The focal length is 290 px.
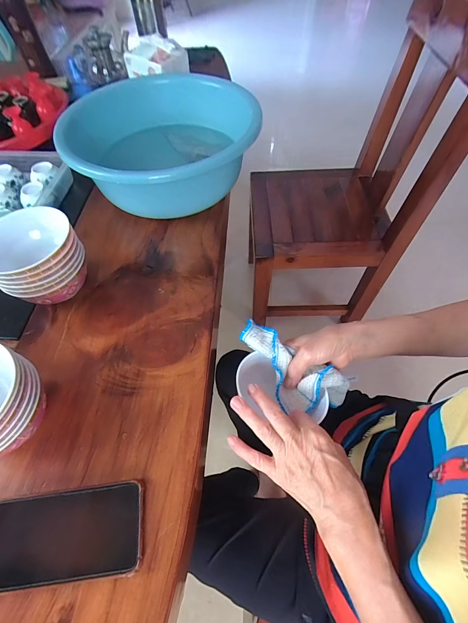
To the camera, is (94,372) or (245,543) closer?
(94,372)

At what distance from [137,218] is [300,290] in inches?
35.82

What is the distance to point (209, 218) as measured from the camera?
51.9 cm

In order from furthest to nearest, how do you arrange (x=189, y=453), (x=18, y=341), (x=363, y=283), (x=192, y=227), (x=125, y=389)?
(x=363, y=283), (x=192, y=227), (x=18, y=341), (x=125, y=389), (x=189, y=453)

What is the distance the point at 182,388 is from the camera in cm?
33.5

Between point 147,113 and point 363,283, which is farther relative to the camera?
point 363,283

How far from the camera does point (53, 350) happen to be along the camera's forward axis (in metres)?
0.367

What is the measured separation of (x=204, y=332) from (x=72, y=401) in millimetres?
178

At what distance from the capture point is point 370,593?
21.5 centimetres

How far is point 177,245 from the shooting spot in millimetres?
476

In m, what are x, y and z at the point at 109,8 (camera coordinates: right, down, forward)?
(-0.790, -1.891, 1.992)

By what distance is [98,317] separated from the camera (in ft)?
1.305

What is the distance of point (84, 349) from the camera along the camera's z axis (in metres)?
0.370

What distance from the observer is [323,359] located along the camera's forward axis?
0.354 meters

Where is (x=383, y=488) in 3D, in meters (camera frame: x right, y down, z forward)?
(0.150, 0.179, 0.276)

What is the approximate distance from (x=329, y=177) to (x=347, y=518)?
1085mm

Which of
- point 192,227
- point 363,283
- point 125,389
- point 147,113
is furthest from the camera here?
point 363,283

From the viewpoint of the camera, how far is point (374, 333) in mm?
363

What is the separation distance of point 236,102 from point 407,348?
0.494 m

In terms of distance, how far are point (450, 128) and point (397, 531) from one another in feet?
2.657

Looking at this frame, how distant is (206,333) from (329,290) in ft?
3.334

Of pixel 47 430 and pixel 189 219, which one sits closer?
pixel 47 430

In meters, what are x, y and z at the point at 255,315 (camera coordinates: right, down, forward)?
(0.080, 0.022, 1.129)
